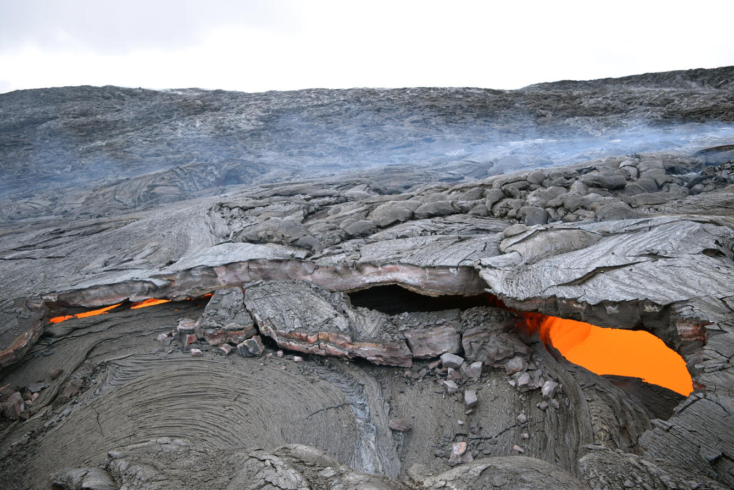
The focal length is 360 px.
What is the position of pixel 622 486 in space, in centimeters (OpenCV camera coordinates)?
(133, 125, 187)

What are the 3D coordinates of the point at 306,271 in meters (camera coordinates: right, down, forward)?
(-0.85, 0.37, 5.02)

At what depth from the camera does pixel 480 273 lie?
3.94 meters

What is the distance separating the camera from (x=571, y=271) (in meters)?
3.45

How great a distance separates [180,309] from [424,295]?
3.53 m

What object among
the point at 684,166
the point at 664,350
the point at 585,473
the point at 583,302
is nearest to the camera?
the point at 585,473

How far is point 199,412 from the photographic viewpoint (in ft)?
12.2

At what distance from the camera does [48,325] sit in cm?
491

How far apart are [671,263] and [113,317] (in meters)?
6.63

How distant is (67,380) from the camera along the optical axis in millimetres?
4211

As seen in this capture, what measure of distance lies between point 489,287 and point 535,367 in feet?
3.31

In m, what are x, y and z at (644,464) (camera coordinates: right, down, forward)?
(1.53, 1.21, 1.98)

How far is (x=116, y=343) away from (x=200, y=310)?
1069 mm

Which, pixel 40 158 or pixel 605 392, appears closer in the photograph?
pixel 605 392

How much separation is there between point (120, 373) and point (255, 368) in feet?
5.36

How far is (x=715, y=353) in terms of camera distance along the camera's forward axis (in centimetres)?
237

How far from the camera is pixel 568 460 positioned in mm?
3156

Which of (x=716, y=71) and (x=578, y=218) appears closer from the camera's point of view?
(x=578, y=218)

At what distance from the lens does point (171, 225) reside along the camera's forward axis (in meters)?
7.20

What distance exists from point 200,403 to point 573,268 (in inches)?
159

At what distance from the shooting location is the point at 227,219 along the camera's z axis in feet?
23.7

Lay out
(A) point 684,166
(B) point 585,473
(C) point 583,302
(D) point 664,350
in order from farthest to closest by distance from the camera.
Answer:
(A) point 684,166
(D) point 664,350
(C) point 583,302
(B) point 585,473
